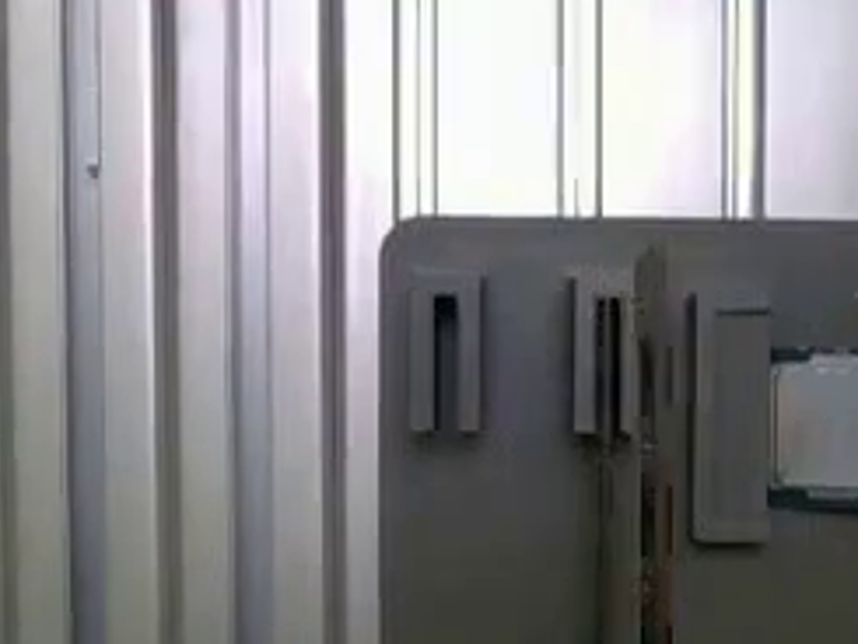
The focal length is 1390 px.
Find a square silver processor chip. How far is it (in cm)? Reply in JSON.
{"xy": [845, 404], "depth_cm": 31.6}
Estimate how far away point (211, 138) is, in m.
0.324
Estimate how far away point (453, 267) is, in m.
0.319
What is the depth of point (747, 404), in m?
0.317
